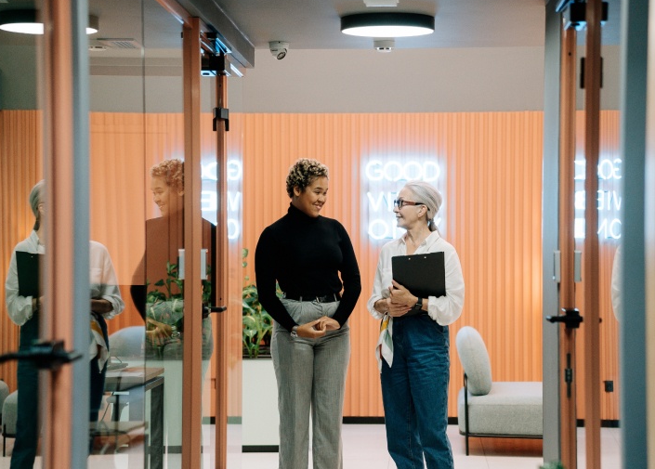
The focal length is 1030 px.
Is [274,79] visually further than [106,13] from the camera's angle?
Yes

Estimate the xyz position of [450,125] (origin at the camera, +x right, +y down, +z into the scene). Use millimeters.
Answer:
(1005, -890, 8416)

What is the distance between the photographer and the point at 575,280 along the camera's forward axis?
3.76 metres

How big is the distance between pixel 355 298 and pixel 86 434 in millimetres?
2559

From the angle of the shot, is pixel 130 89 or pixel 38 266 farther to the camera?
pixel 130 89

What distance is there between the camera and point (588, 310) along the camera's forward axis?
135 inches

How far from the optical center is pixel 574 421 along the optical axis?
12.3 ft

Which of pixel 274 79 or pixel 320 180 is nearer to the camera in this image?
pixel 320 180

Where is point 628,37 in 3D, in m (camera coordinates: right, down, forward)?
(0.76, -0.50, 2.59)

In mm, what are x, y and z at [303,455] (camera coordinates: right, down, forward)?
(-120, 1104, 5109)

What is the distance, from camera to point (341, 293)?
5631mm

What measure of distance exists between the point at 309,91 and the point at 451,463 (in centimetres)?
474

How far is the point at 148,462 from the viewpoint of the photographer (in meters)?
3.41

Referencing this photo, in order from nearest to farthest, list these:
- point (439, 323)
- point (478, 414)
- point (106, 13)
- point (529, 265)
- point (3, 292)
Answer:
point (3, 292) → point (106, 13) → point (439, 323) → point (478, 414) → point (529, 265)

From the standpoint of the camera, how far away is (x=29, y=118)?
237 cm

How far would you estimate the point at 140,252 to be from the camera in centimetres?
330

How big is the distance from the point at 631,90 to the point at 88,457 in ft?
5.62

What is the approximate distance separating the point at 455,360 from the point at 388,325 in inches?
134

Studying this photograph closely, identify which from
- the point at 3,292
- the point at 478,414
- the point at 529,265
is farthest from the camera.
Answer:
the point at 529,265

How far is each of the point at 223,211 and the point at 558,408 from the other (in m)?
1.83

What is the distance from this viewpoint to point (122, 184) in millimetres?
3088

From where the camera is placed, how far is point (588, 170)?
3466 mm

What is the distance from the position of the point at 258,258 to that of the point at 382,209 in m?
3.37
